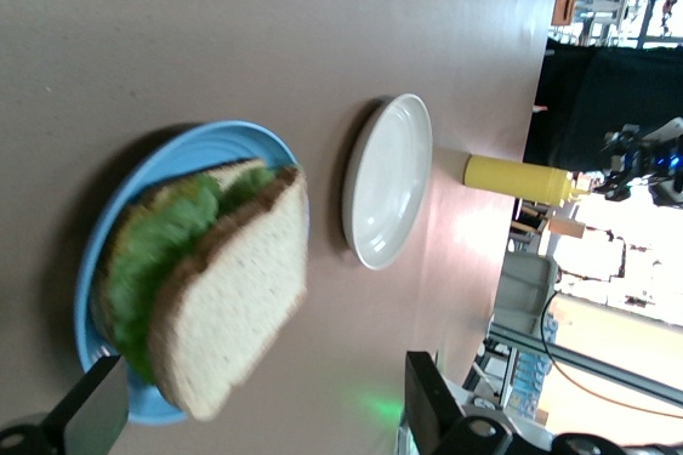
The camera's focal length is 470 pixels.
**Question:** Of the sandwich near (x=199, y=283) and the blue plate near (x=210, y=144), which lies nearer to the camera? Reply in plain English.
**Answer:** Comparing the sandwich near (x=199, y=283) and the blue plate near (x=210, y=144), the smaller distance from the camera belongs to the sandwich.

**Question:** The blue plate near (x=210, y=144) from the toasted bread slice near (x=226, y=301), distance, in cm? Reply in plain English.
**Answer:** Measured in 3D, the distance from the blue plate near (x=210, y=144) to the toasted bread slice near (x=226, y=301) is 10.2 cm.

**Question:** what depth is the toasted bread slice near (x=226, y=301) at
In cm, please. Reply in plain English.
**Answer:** Seen from the camera, the toasted bread slice near (x=226, y=301) lies at a depth of 26.9 cm.

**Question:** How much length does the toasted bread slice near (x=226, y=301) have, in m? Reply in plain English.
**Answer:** A ruler laid along the toasted bread slice near (x=226, y=301) would read about 0.148 m.

